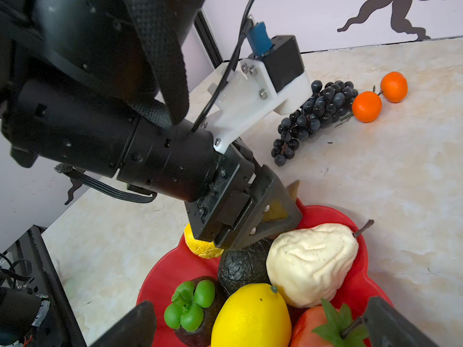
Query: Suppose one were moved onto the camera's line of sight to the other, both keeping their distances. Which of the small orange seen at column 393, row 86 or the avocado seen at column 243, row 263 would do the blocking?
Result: the avocado
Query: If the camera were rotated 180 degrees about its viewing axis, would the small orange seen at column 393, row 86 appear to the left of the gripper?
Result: yes
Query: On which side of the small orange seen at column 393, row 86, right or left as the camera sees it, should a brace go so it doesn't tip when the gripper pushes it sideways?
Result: right
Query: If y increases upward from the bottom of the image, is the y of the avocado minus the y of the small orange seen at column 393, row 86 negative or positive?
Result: negative
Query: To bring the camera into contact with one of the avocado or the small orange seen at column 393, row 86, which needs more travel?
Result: the small orange
